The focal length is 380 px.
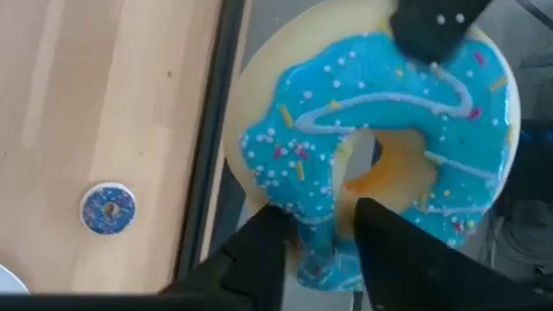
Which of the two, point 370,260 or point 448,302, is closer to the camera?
point 448,302

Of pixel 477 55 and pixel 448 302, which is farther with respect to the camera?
pixel 477 55

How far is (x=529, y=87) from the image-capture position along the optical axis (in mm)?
2719

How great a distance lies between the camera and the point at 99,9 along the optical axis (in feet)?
1.158

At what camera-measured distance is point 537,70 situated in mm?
2773

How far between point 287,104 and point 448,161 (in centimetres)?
4.6

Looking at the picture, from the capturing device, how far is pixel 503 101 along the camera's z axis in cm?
9.1

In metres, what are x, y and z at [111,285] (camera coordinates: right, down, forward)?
(-0.163, 0.129, 0.374)

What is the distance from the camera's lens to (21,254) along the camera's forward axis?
0.329 meters

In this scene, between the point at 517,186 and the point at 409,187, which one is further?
the point at 517,186

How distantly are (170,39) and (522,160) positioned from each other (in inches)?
105.16

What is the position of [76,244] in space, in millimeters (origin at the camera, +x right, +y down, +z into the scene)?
(-188, 84, 354)

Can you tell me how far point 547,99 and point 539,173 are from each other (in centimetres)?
85.7

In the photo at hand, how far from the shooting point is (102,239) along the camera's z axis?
36.6cm

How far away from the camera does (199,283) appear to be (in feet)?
0.198

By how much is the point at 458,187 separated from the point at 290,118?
0.050 meters

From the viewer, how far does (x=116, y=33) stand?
36.3 cm

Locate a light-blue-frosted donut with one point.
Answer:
(373,145)
